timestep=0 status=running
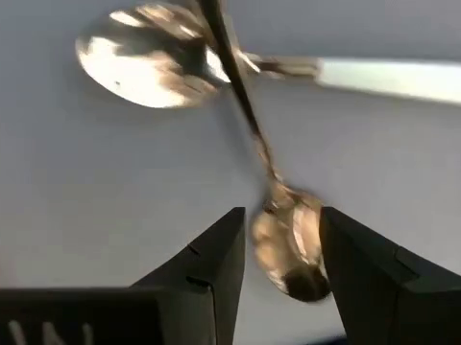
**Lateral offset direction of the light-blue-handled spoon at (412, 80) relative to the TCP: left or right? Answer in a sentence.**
From the hand's current position, the light-blue-handled spoon at (412, 80) is to the right.

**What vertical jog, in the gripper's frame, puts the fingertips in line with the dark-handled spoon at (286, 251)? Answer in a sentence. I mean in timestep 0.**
In the gripper frame, the vertical correction needed to align with the dark-handled spoon at (286, 251) is 1.0 inches down.

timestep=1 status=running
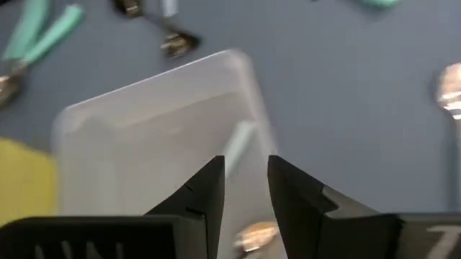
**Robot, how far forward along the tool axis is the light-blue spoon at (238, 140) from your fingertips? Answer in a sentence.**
To be level with the light-blue spoon at (238, 140), the gripper must still advance 5.0 inches.

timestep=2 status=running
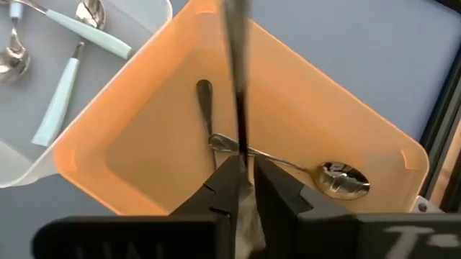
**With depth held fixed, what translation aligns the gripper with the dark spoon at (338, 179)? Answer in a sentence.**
In the wrist camera view, aligning the jaws with the dark spoon at (338, 179) takes a move of 3.9 inches right and 3.0 inches down.

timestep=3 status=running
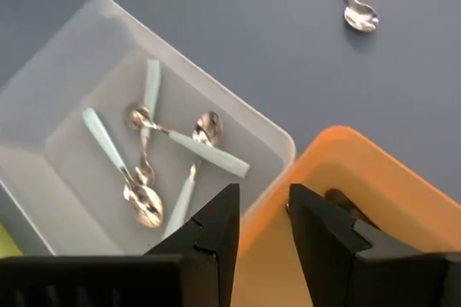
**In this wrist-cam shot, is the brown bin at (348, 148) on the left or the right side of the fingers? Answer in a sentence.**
Aligning the TCP with the brown bin at (348, 148) requires a shift to the right.

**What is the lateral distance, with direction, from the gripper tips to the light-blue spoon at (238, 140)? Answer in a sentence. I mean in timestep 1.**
In the left-right direction, the light-blue spoon at (238, 140) is displaced from the claw by 0.1 inches left.

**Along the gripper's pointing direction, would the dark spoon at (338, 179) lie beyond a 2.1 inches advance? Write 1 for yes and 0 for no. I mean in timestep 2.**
1

